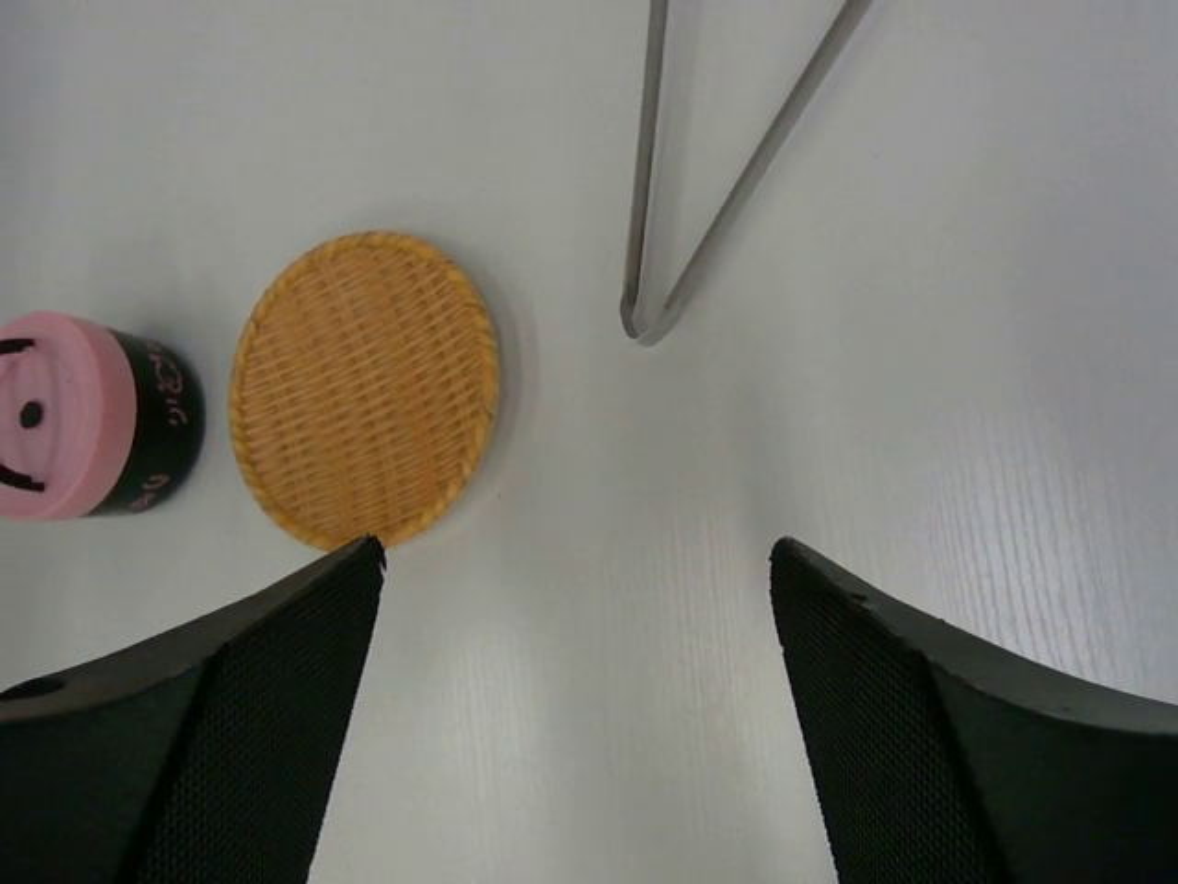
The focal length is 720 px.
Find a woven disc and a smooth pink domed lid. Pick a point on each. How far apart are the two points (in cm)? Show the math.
Woven disc: at (365, 367), depth ≈ 40.7 cm
Smooth pink domed lid: at (67, 385), depth ≈ 39.9 cm
Offset across the image ≈ 16.6 cm
Depth offset = 40.7 - 39.9 = 0.8 cm
Distance = √(offset across the image² + depth offset²) = √(16.6² + 0.8²) = 16.6 cm
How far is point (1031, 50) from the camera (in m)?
0.31
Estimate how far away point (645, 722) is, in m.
0.34
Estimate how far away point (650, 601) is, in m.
0.35
